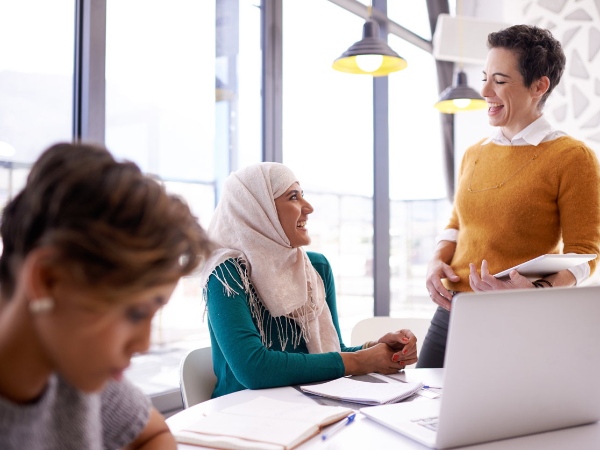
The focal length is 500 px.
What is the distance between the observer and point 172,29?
263 centimetres

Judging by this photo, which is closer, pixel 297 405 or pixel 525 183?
pixel 297 405

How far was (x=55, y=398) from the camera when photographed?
635 mm

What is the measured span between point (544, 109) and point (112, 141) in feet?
12.3

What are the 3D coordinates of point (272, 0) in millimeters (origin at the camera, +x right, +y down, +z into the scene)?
(-168, -1362, 3058)

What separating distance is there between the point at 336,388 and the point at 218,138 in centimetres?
199

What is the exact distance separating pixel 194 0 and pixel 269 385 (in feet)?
7.41

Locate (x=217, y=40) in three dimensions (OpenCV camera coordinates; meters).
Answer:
(-0.47, -1.05, 2.86)

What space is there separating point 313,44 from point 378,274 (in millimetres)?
1887

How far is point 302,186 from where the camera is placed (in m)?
3.68

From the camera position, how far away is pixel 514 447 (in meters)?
0.84

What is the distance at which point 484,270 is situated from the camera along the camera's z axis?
1392 millimetres

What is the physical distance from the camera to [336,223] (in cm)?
412

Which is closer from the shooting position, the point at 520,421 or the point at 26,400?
the point at 26,400

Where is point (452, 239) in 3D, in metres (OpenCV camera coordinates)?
(0.55, 0.05, 1.82)

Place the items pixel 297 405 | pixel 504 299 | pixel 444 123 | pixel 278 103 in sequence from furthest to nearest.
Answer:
1. pixel 444 123
2. pixel 278 103
3. pixel 297 405
4. pixel 504 299

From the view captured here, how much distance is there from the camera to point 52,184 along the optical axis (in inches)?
21.7

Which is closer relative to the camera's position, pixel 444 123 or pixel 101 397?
pixel 101 397

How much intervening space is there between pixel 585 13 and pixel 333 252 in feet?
9.89

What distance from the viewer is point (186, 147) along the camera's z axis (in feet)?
8.90

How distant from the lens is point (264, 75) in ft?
9.98

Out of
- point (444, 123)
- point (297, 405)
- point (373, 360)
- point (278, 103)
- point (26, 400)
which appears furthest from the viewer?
point (444, 123)

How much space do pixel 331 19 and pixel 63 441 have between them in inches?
147
